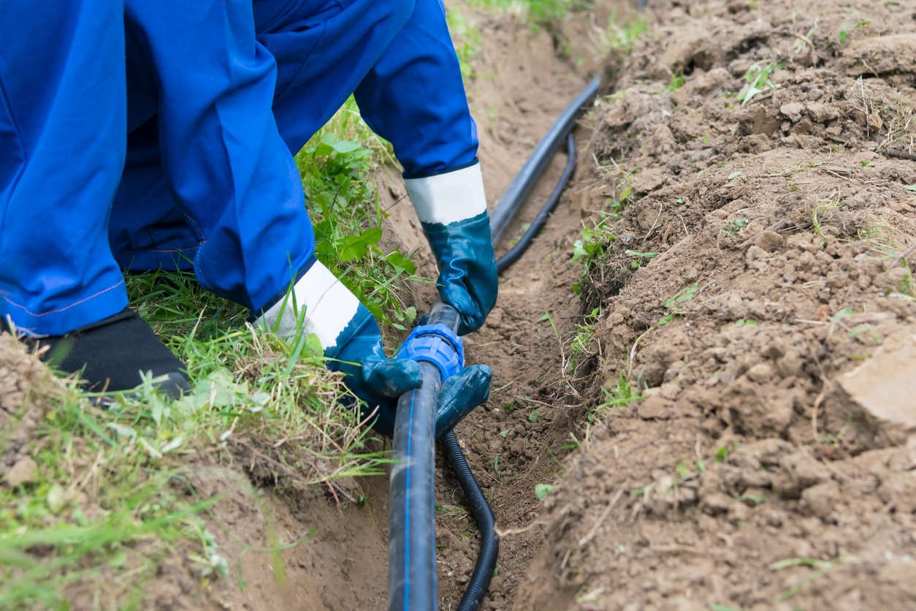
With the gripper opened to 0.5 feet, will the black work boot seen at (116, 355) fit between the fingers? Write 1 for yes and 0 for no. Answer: 1
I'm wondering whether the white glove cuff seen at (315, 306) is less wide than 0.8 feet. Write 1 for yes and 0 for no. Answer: 1
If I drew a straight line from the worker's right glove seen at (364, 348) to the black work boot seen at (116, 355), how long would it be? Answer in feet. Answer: 0.9 feet.
